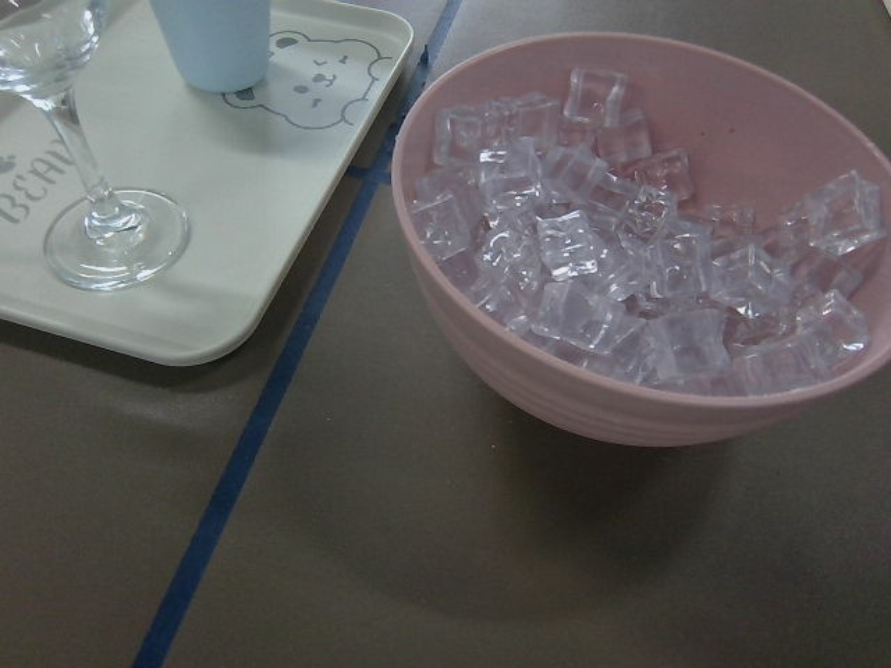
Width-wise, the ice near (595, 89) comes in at 1.0 in.
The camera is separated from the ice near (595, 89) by 12.2 in.
